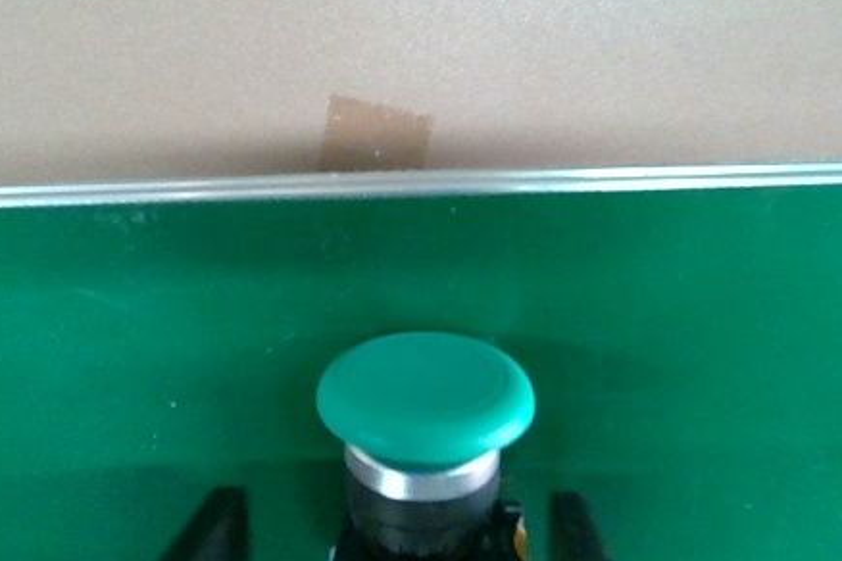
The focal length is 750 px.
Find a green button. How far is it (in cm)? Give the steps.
Pixel: (423, 398)
Edges: (318, 399), (533, 399)
Apparent size = 533 - 318 = 215 px
Real size ≈ 3.8 cm
Distance = focal length · real size / apparent size = 750 · 3.8 / 215 = 13.3 cm
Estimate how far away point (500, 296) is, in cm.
14.9
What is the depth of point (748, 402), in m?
0.154
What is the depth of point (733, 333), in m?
0.150
